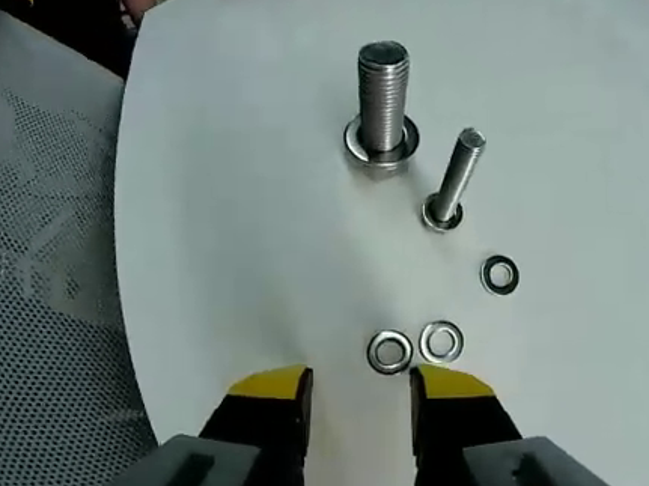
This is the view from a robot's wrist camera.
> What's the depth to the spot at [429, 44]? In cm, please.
19.5
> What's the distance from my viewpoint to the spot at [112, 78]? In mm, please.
233
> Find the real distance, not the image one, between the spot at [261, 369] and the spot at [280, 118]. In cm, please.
14.2
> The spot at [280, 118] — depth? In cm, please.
18.4
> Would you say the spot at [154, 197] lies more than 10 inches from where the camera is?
No.
